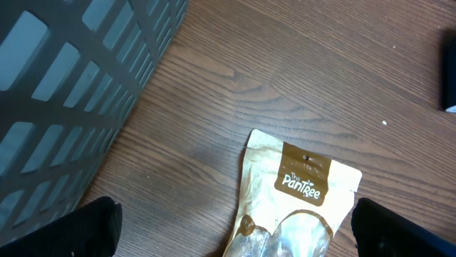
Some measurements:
As seen in the photo, from the gripper the grey basket at <83, 47> is off to the left.
To avoid the packet, the gripper should sidestep left.
The depth of the packet relative to the grey basket at <83, 47>, from the camera's perspective: farther.
The vertical direction in the picture that takes the grey basket at <83, 47> to the packet is down.
